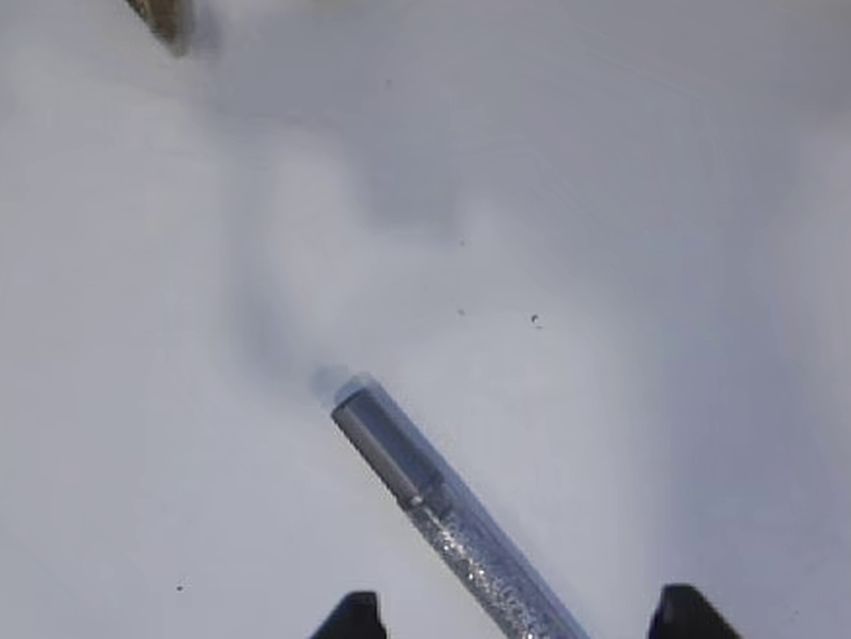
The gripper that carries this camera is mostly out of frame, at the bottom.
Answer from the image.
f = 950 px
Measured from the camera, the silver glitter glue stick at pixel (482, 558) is 25.4 cm away.
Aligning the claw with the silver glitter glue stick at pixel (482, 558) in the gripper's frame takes 0.6 cm to the left and 6.6 cm down.
